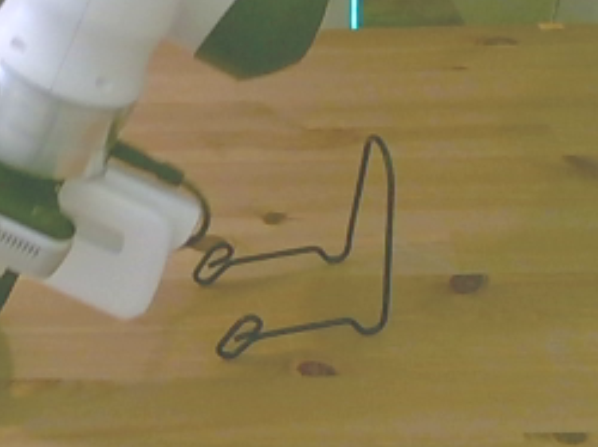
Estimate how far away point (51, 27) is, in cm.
44.3
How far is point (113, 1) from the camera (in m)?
0.431
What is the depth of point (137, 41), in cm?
45.0
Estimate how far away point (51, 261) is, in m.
0.521
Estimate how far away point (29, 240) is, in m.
0.519
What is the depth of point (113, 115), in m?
0.473
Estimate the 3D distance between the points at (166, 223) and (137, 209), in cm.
1.7
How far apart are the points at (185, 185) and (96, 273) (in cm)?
7.1
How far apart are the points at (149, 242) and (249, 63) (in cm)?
11.5
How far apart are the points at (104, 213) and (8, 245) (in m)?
0.061
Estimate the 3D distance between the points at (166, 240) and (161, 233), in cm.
0.5
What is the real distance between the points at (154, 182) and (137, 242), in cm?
3.3
